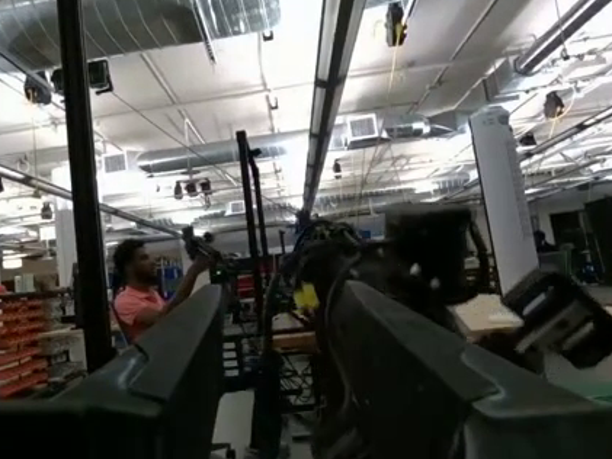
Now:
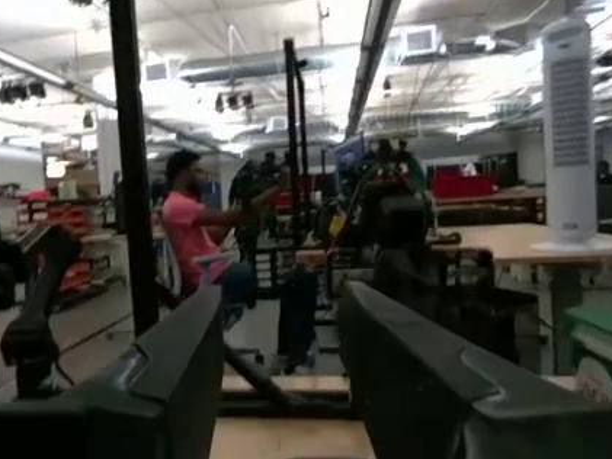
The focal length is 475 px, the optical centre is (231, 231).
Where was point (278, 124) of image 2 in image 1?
[236, 208]
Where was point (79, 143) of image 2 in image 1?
[37, 234]
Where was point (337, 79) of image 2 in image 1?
[290, 163]
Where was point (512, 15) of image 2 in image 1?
[441, 103]
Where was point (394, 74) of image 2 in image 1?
[342, 158]
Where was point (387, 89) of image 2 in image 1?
[337, 171]
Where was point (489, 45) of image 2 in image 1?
[425, 129]
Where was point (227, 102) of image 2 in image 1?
[185, 189]
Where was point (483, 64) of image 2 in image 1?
[421, 146]
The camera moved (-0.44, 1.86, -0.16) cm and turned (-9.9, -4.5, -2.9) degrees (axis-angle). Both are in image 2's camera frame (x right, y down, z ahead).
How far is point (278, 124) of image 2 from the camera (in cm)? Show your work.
In image 1: (236, 208)
Lens distortion: small
Corrected for the turn = (236, 208) rotated by (9.9, 4.5, 2.9) degrees = (277, 125)
Parallax in x = 277 - 278 = -1 px, too small to triangulate
Estimated depth ≈ 563.1 cm
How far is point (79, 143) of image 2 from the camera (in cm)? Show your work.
In image 1: (37, 234)
Lens distortion: small
Corrected for the turn = (37, 234) rotated by (9.9, 4.5, 2.9) degrees = (79, 143)
Parallax in x = 79 - 79 = 0 px, too small to triangulate
Estimated depth ≈ 555.7 cm
